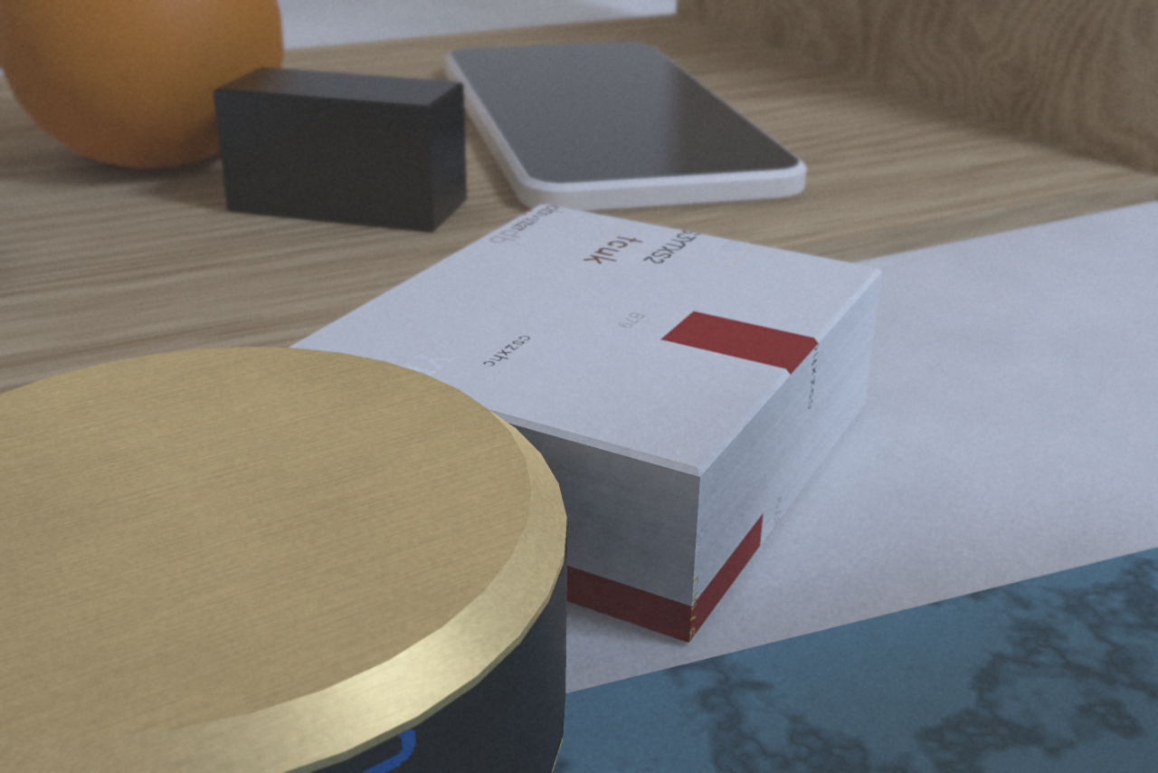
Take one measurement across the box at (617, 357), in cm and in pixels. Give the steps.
Real size ≈ 7.4 cm
Edges: (467, 246), (799, 491)
Size in pixels = √((799 − 467)² + (491 − 246)²) = 413 px
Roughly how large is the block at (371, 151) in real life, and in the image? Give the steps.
Real size ≈ 5.8 cm
Edges: (219, 140), (465, 158)
Size in pixels = √((465 − 219)² + (158 − 140)²) = 247 px
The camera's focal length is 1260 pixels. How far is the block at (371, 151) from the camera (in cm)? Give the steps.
Distance = focal length × real size ÷ size in pixels = 1260 × 5.8 ÷ 247 = 29.6 cm
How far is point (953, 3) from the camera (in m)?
0.40
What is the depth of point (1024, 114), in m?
0.38
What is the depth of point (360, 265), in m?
0.28
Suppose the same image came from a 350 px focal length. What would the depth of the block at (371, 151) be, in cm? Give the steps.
Distance = focal length × real size ÷ size in pixels = 350 × 5.8 ÷ 247 = 8.2 cm
